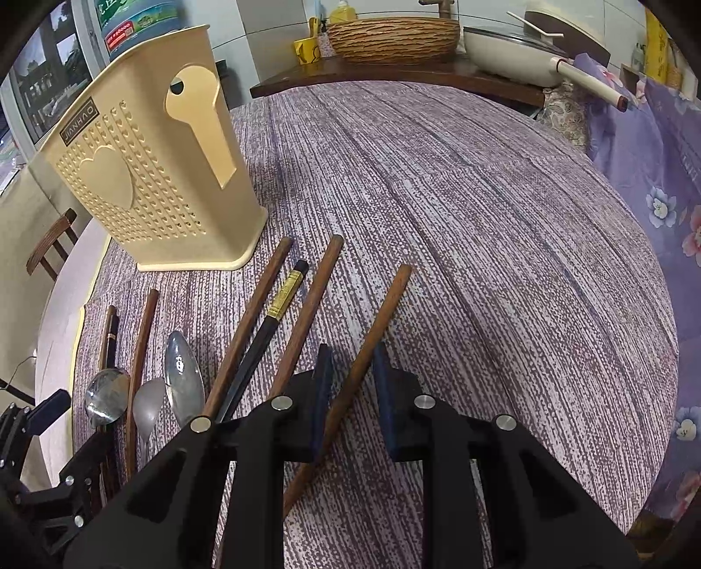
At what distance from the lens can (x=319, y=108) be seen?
1.112 feet

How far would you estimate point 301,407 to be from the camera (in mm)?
76

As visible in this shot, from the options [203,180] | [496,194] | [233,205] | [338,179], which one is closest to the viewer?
[203,180]

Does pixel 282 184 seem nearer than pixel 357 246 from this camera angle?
No

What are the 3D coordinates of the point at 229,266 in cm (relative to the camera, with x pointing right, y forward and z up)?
(-8.3, 17.3, 1.1)

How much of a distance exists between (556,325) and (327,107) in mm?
392

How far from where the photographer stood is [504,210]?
17.5cm

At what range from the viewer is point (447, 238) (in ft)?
0.543

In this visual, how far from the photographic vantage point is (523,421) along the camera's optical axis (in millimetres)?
97

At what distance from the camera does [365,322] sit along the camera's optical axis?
0.141m

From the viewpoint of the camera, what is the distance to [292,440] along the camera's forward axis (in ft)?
0.205

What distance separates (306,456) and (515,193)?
0.229 meters

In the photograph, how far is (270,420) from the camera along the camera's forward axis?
6.6 centimetres

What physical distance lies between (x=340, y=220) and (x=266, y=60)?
0.843 metres

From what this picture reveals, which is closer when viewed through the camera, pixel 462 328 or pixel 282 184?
pixel 462 328

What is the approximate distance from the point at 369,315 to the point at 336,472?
8.2 centimetres

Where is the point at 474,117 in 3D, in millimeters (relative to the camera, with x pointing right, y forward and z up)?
(162, 277, 217)

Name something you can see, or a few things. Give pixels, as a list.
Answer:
- gold band (281, 298)
